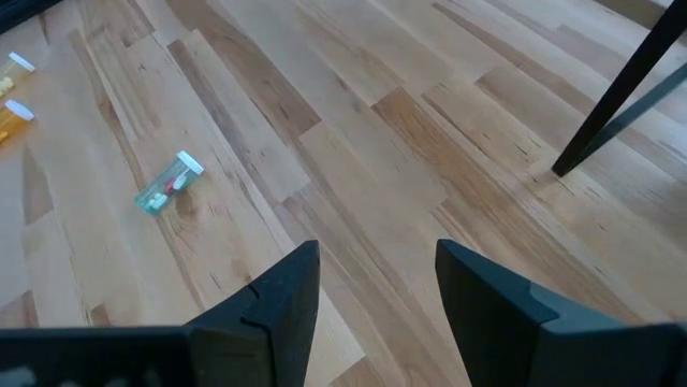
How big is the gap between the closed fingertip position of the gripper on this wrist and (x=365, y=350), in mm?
169

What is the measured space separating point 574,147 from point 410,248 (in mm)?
140

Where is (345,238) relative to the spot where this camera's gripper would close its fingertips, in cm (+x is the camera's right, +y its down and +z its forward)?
(-1.5, 1.8, 17.8)

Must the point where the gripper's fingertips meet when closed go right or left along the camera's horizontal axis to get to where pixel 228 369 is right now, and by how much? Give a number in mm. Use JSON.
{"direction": "left", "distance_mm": 26}

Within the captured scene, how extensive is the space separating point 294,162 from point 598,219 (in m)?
0.254

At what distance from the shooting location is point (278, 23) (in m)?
0.412

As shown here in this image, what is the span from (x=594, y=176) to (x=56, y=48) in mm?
645

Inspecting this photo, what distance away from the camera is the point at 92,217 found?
13.20 inches

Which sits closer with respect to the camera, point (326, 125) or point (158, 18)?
point (326, 125)

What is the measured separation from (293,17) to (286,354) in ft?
1.387

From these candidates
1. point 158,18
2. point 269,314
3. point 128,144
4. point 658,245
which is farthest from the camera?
point 158,18

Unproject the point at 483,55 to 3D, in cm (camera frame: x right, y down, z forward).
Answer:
(13.2, -13.8, 34.4)

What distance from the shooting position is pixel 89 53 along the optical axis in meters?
0.446

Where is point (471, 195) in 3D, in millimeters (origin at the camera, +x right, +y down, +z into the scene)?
(100, 1, 286)

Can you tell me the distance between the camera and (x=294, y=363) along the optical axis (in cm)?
7.6

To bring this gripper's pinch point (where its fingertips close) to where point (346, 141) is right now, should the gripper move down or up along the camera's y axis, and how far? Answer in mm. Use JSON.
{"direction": "up", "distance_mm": 68}

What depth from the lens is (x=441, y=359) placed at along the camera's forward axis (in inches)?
9.44

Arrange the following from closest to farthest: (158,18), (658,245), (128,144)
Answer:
(658,245) → (128,144) → (158,18)

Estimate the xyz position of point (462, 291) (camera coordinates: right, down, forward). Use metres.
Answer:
(0.028, 0.024, 0.086)

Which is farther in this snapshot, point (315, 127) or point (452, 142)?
point (315, 127)

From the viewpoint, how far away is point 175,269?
29.9 cm

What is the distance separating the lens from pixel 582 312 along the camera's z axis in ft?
0.205

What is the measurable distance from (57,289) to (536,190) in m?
0.424

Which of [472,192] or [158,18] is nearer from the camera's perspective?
[472,192]

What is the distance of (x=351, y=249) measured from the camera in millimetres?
282

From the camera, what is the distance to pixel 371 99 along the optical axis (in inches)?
13.47

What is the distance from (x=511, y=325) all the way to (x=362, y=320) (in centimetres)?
20.5
